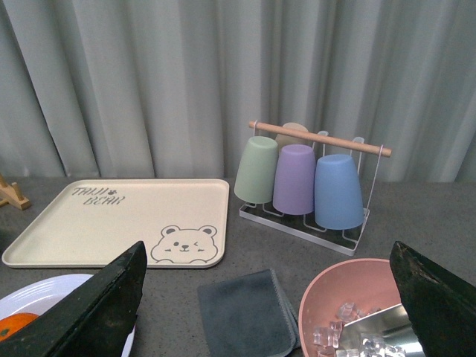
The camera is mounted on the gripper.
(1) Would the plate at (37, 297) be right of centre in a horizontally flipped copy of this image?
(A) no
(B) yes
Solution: B
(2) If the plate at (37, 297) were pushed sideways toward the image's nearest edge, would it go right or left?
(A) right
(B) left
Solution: B
